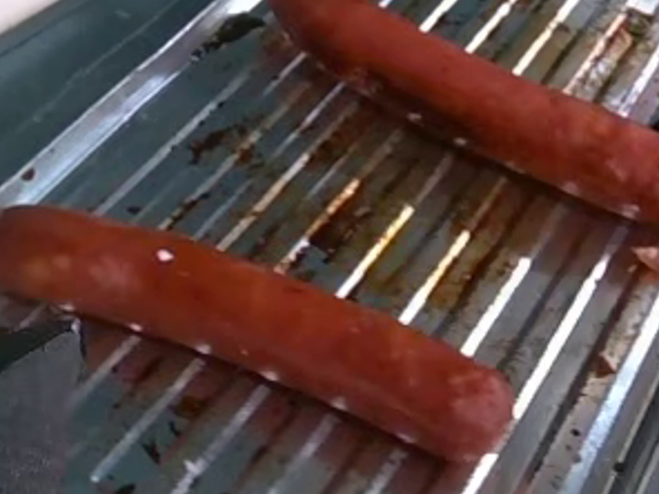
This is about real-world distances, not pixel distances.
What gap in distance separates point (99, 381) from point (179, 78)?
0.087 m

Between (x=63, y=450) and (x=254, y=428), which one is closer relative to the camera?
(x=63, y=450)

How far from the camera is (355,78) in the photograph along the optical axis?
22.2 centimetres

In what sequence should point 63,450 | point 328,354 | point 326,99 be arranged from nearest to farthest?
point 63,450 → point 328,354 → point 326,99

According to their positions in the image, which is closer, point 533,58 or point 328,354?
point 328,354

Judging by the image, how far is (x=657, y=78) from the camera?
9.27 inches

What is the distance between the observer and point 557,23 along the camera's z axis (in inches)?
9.88

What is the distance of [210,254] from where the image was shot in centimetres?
17.2

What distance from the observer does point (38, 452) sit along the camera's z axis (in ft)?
0.280

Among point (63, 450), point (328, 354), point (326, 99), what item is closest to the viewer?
point (63, 450)

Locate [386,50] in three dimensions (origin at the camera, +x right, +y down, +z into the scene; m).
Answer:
(0.014, -0.048, 0.215)

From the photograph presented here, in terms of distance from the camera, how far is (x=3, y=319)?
0.581ft

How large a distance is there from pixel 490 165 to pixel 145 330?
91 mm

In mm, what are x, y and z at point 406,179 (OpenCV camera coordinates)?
(18, -16, 209)

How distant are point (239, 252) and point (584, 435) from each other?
8.0 centimetres

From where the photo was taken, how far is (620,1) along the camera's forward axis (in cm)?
25.9

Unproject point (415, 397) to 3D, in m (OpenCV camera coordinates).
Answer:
(0.015, 0.027, 0.158)

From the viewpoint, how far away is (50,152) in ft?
0.659

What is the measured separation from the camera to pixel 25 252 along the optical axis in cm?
17.1

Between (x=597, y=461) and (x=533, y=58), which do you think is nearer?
(x=597, y=461)

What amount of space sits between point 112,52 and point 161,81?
0.016 metres

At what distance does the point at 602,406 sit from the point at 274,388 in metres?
0.064
